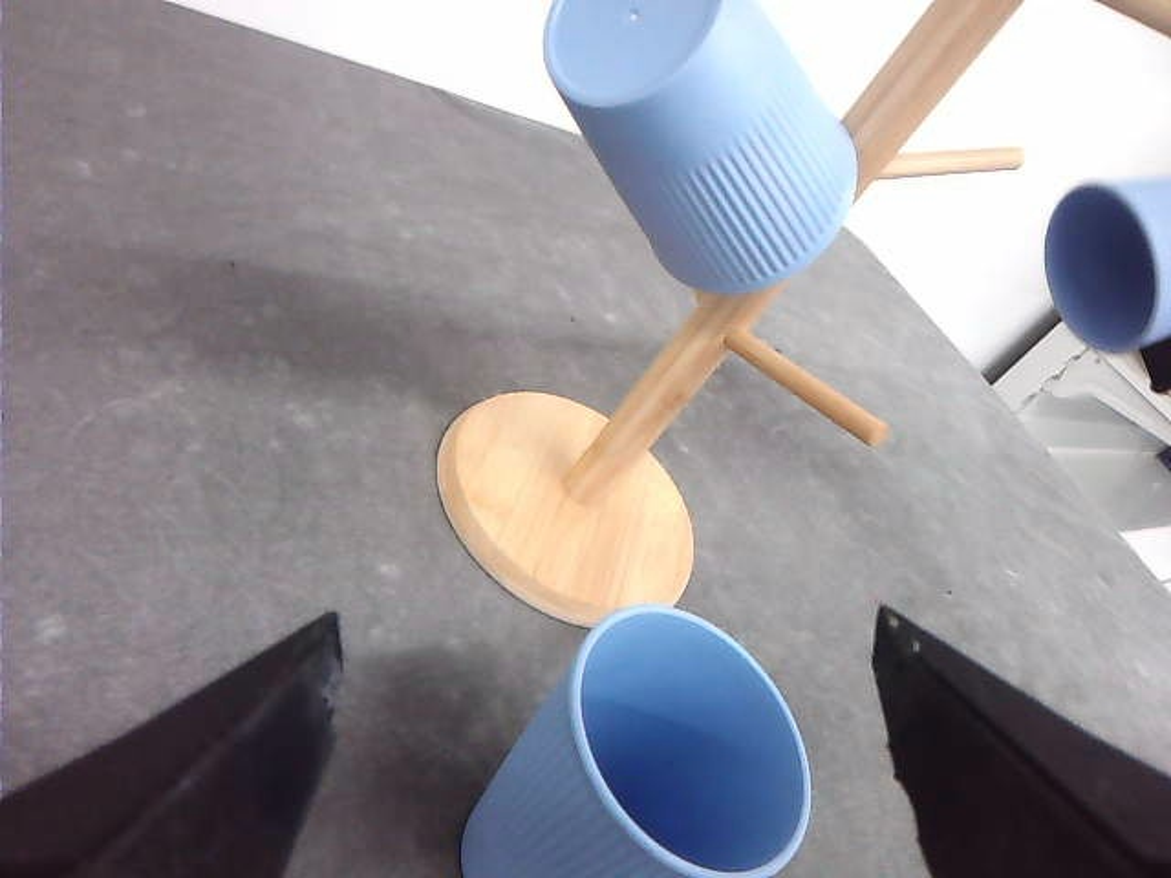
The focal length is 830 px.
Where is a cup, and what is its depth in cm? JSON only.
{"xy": [661, 767], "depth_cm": 30.5}
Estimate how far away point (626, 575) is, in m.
0.42
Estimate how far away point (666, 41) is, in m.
0.23
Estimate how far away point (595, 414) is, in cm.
50.5
